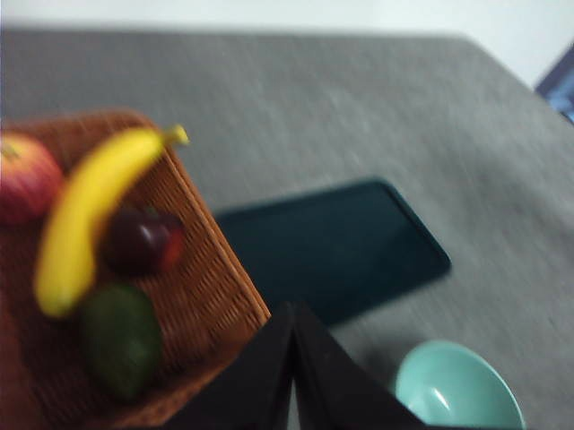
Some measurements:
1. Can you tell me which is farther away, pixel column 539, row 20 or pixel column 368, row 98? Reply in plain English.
Of pixel column 539, row 20 and pixel column 368, row 98, the one farther from the camera is pixel column 539, row 20.
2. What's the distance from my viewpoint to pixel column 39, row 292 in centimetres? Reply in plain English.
Pixel column 39, row 292 sits 31.0 centimetres from the camera.
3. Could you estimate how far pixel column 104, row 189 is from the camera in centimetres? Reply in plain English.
The depth of pixel column 104, row 189 is 36.1 centimetres.
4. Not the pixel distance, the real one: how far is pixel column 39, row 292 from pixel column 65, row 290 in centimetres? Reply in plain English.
Straight-line distance, pixel column 39, row 292 to pixel column 65, row 290: 1.9 centimetres.
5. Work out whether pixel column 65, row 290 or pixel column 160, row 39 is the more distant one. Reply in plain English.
Out of pixel column 65, row 290 and pixel column 160, row 39, the one further from the camera is pixel column 160, row 39.
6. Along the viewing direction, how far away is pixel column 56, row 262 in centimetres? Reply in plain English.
The estimated depth of pixel column 56, row 262 from the camera is 32.0 centimetres.
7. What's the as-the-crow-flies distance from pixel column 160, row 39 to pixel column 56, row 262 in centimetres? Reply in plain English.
Pixel column 160, row 39 and pixel column 56, row 262 sit about 44.0 centimetres from each other.
